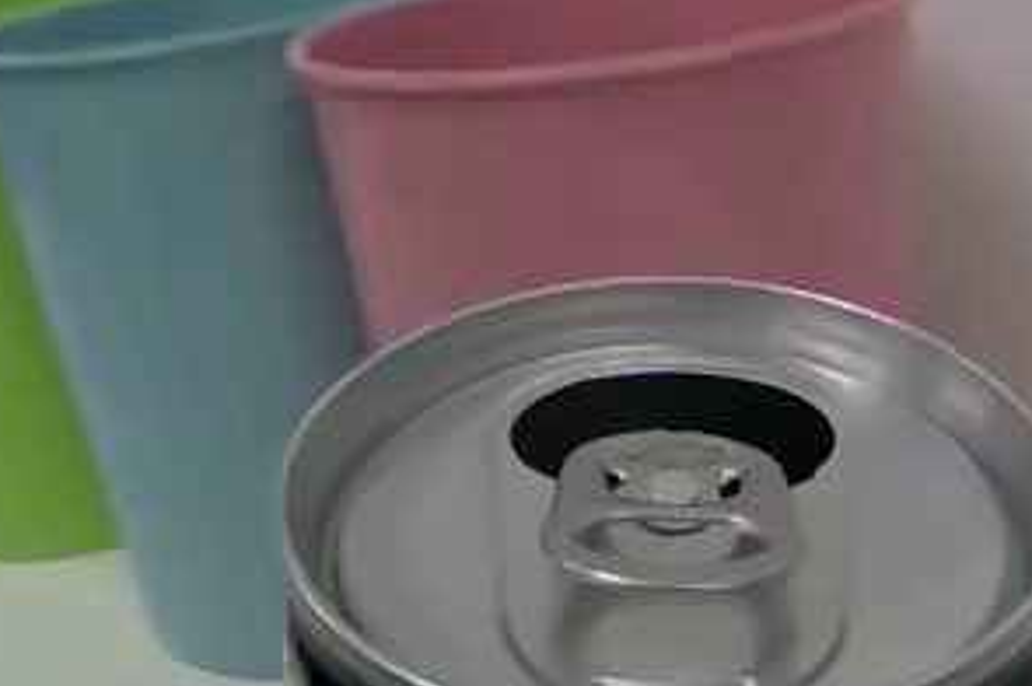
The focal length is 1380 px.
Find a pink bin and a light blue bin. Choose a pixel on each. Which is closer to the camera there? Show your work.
Pink bin: pixel (624, 169), depth ≈ 29.8 cm
Light blue bin: pixel (169, 292), depth ≈ 41.4 cm
Comparison: 29.8 < 41.4
Closer to the camera: pink bin
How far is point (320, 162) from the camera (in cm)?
40.8
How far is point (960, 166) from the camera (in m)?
0.438
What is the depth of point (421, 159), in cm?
30.7
